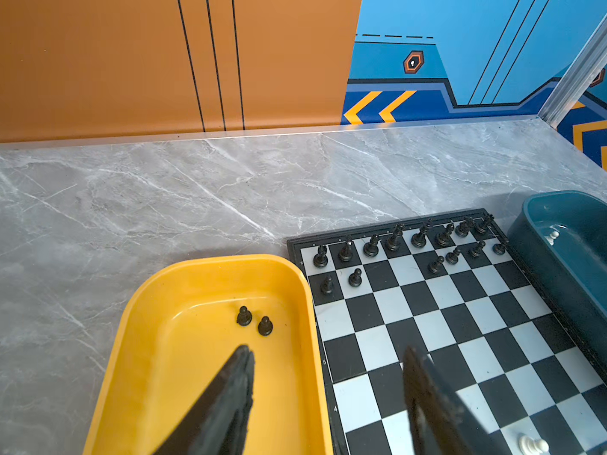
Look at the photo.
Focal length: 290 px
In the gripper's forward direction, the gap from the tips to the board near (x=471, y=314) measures 18.0 cm.
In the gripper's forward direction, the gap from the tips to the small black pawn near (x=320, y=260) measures 21.9 cm.
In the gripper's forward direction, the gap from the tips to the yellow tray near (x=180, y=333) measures 14.8 cm.
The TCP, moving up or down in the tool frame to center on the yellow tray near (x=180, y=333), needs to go 16.5 cm down.
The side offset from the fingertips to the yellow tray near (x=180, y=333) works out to 15.1 cm left.
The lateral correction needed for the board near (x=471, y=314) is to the right.
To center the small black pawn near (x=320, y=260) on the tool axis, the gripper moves 0.7 cm left and 13.5 cm down.
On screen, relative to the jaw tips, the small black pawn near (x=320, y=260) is higher.
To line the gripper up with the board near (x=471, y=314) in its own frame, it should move 17.1 cm right and 17.9 cm down.
